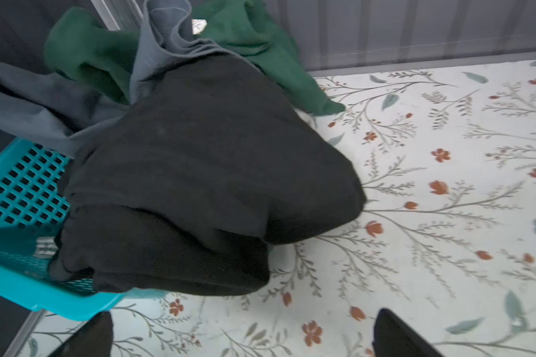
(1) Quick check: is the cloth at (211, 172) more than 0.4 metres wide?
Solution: No.
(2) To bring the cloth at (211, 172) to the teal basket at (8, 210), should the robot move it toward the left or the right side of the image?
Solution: Left.
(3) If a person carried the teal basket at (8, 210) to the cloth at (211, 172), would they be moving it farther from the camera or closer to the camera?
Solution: Closer.
